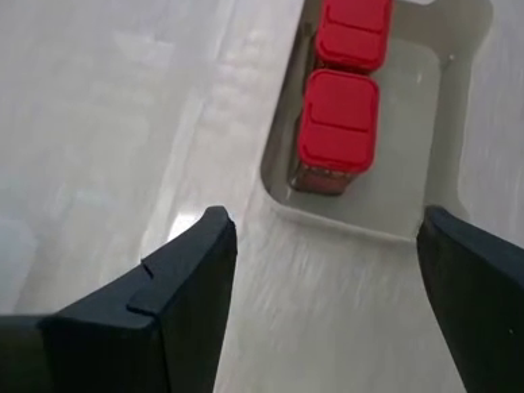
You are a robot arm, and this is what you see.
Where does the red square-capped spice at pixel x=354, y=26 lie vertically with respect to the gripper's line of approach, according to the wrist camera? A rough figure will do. 4 cm up.
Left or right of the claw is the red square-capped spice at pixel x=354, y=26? Right.
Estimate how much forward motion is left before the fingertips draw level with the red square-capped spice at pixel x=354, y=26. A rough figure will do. 21 cm.
